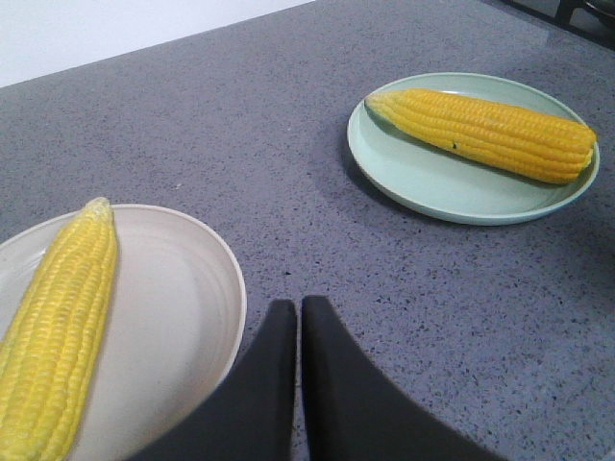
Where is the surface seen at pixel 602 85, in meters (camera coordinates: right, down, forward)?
(0.309, -0.126, 0.478)

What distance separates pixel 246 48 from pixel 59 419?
1.487ft

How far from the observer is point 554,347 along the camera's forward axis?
284 mm

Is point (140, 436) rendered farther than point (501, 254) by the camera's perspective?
No

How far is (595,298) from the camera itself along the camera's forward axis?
306 mm

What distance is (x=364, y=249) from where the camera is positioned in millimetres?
345

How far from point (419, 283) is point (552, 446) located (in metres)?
0.115

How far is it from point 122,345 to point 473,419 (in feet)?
0.692

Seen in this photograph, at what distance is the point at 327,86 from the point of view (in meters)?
0.501

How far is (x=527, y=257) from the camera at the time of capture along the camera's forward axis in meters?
0.331

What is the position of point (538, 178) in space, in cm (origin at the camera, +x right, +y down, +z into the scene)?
(18.8, -2.5, 36.8)

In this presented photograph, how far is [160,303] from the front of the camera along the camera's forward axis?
12.55 inches

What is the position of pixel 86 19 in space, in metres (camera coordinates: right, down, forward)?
(-0.231, -0.211, 0.528)

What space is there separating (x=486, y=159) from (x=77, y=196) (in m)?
0.338

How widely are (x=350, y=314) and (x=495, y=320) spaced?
0.090 metres

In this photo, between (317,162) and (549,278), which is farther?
(317,162)

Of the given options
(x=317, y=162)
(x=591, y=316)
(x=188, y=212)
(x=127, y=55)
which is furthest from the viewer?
(x=127, y=55)

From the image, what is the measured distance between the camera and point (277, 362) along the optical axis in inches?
3.40

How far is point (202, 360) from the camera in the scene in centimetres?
29.1

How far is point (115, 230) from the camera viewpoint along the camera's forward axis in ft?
1.093

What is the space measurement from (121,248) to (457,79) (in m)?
0.337

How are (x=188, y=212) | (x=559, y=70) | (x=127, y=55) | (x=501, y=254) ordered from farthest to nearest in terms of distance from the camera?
1. (x=127, y=55)
2. (x=559, y=70)
3. (x=188, y=212)
4. (x=501, y=254)
